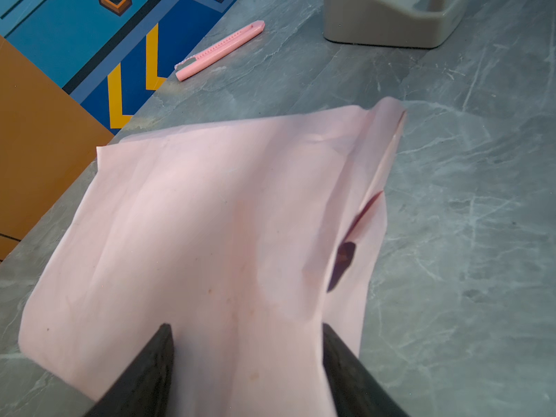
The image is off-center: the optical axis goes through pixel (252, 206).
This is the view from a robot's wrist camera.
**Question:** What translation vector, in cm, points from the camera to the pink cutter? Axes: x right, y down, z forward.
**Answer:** (-6.6, -19.1, 33.6)

